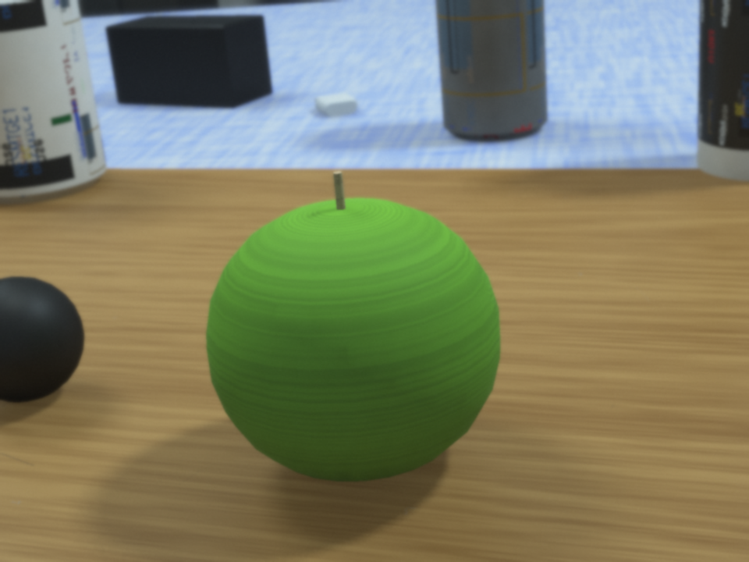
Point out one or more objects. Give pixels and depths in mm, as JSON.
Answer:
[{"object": "block", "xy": [190, 60], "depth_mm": 838}, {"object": "plug", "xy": [336, 104], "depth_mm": 778}]

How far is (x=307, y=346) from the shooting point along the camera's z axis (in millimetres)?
282

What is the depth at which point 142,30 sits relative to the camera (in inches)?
33.48

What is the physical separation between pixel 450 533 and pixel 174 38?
0.619 metres

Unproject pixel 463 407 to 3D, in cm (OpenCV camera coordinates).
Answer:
(2.3, 3.3, 29.9)

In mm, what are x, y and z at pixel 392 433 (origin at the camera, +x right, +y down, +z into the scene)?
(4, 39, 290)

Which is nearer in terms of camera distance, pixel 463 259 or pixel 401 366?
pixel 401 366

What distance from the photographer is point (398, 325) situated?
0.283m

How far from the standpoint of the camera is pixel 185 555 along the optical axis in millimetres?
295

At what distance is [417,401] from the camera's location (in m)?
0.288

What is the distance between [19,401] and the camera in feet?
1.253

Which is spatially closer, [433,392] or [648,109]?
[433,392]

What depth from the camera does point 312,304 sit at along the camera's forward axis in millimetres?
284

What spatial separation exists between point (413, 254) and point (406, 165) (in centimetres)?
35.8

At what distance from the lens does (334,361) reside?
0.282 meters

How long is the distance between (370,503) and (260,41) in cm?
59.8

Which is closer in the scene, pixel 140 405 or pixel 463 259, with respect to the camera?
pixel 463 259

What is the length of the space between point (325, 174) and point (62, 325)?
0.280 meters
